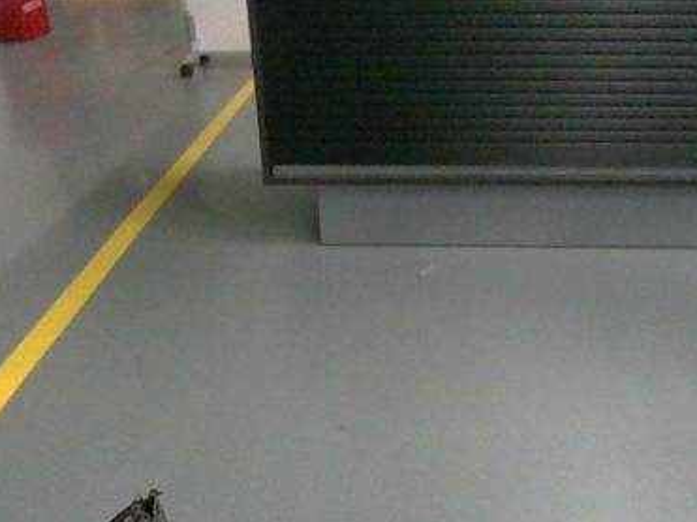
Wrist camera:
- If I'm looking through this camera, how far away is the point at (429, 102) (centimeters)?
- Around 137.7cm.
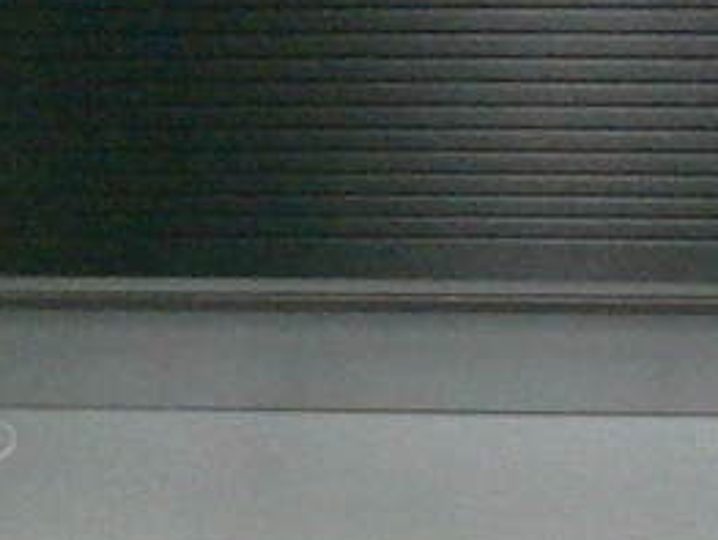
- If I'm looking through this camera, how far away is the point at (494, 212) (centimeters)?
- Around 110.3cm.
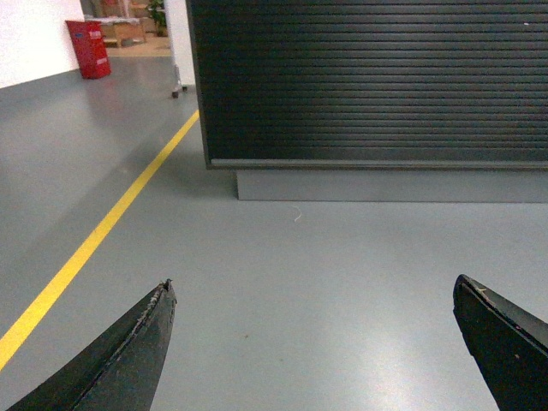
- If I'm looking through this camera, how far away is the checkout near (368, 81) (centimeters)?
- Around 103.2cm.
